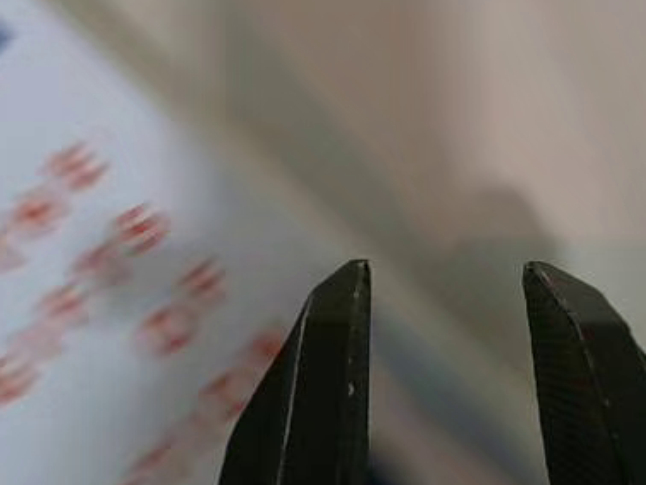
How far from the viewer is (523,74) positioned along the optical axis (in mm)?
117

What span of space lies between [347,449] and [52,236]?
64 mm

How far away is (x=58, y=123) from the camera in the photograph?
113mm

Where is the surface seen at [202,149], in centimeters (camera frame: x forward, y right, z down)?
(11.3, -1.9, -1.5)

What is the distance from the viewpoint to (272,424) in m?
0.077

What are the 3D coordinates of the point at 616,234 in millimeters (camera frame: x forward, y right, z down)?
(115, 50, -1)

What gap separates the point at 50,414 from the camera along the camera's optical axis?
11.5 centimetres

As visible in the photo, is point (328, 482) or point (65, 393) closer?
point (328, 482)

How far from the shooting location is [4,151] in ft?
0.374

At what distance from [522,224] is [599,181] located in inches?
0.60

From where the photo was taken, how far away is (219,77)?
121mm

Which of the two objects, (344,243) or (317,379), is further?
(344,243)

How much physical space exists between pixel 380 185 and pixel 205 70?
36 mm

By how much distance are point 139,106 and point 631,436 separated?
86 millimetres

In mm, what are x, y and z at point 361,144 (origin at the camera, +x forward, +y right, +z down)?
(119, 7, -17)

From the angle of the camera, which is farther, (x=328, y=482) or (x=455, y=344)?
(x=455, y=344)

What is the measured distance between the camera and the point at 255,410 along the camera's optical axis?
0.262 ft

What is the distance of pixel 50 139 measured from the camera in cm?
11.4

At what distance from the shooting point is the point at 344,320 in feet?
0.286
